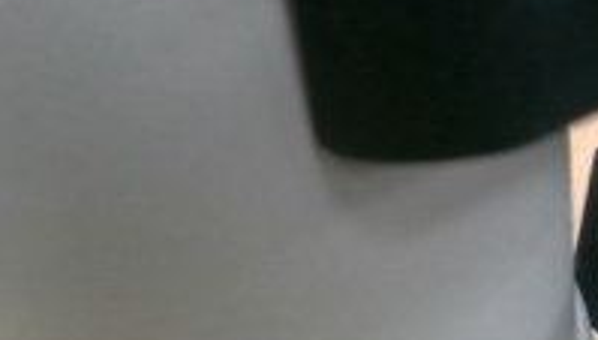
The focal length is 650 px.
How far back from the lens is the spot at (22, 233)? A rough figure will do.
5 centimeters
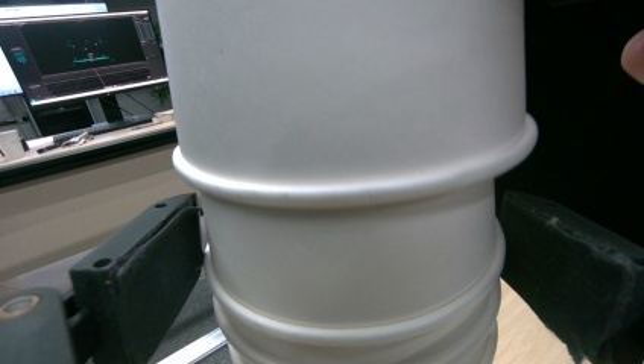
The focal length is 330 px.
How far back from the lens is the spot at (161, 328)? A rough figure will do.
8 centimeters
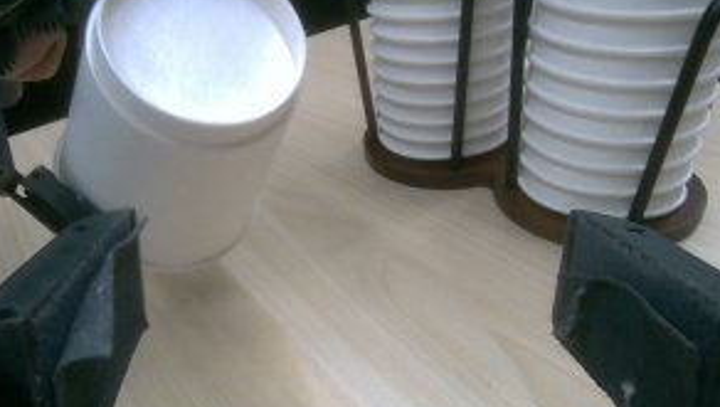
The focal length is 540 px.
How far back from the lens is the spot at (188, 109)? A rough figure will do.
14 centimeters
